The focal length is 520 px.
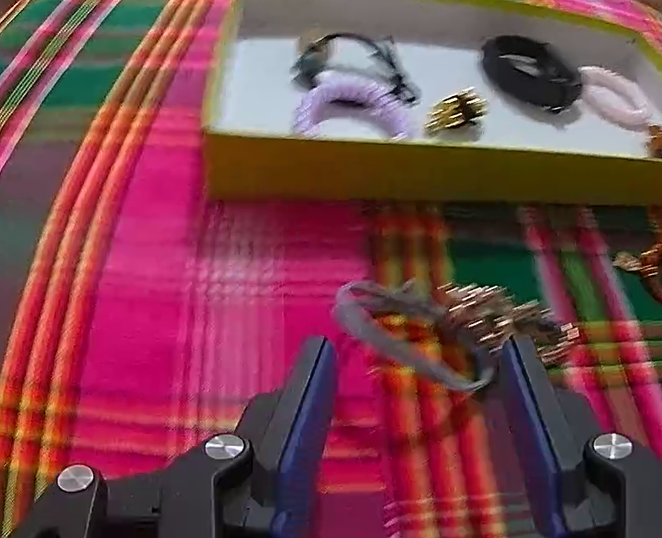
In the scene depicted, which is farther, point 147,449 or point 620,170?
point 620,170

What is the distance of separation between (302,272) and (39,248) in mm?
103

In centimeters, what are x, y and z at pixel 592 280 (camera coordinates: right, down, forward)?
(10.6, 0.6, 19.2)

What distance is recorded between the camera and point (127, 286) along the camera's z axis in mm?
171

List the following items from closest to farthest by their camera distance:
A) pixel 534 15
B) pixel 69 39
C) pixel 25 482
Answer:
pixel 25 482 < pixel 69 39 < pixel 534 15

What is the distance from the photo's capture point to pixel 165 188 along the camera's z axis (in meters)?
0.20

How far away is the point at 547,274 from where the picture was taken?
192 millimetres

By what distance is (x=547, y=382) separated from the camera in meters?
0.09

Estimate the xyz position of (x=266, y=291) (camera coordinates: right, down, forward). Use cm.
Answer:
(-2.2, 0.8, 17.6)

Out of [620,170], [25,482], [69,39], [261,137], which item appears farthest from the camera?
[69,39]

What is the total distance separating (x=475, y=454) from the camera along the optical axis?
14.7cm

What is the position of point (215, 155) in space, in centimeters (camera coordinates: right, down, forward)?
(-4.2, -4.0, 17.9)

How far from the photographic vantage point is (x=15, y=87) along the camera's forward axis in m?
0.23

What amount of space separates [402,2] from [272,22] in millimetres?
79

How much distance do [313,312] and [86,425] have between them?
8.5 cm

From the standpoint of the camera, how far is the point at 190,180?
202 millimetres

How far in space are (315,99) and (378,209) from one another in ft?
0.21

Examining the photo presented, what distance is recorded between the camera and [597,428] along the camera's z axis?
8.0 cm

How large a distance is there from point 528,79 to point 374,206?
122mm

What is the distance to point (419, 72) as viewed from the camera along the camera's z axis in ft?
0.86

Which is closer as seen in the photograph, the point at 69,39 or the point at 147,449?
the point at 147,449

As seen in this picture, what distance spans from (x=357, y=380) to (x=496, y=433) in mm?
47
